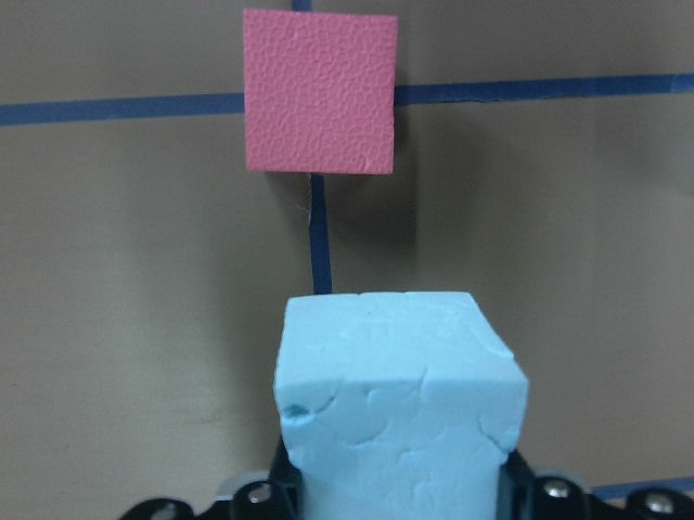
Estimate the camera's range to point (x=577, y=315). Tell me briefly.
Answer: Point (x=577, y=315) is at a depth of 29.1 cm.
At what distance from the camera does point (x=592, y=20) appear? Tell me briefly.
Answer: From where the picture was taken, point (x=592, y=20) is about 26.1 cm away.
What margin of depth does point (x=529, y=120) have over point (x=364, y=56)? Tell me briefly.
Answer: Depth-wise, point (x=529, y=120) exceeds point (x=364, y=56) by 7.1 cm.
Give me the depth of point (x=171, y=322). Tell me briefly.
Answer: The depth of point (x=171, y=322) is 27.4 cm.
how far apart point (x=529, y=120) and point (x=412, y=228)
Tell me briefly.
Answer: Between point (x=529, y=120) and point (x=412, y=228), the distance is 8.4 cm.
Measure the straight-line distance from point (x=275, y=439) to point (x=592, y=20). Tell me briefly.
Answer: Point (x=592, y=20) lies at a distance from point (x=275, y=439) of about 28.6 cm.
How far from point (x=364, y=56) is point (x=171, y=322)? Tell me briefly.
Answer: The straight-line distance between point (x=171, y=322) and point (x=364, y=56) is 17.1 cm.
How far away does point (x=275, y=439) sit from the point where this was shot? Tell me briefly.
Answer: The range from the camera to point (x=275, y=439) is 29.1 cm.
